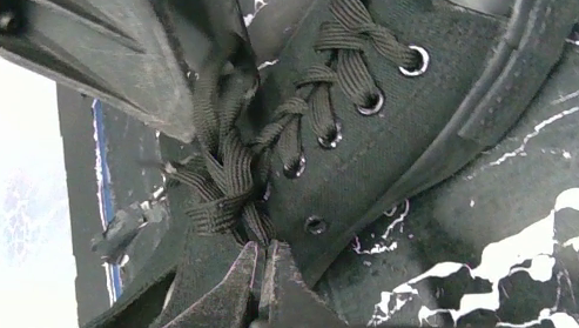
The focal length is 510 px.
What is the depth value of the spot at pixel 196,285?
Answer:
18.0 cm
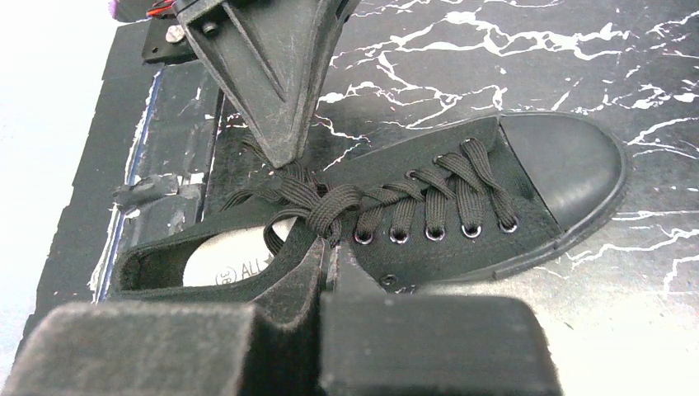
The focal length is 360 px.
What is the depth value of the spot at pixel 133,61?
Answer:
32.6 cm
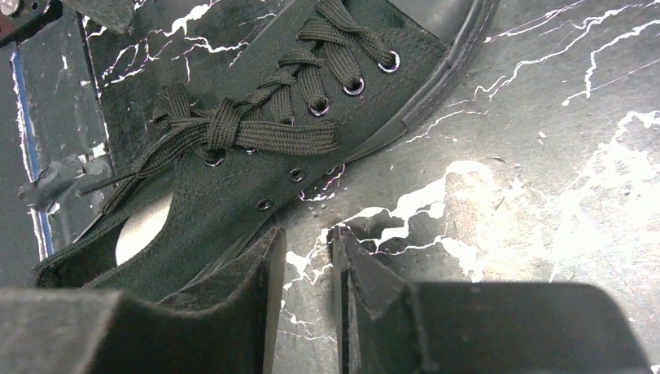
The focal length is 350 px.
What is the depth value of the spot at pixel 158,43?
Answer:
23.3 cm
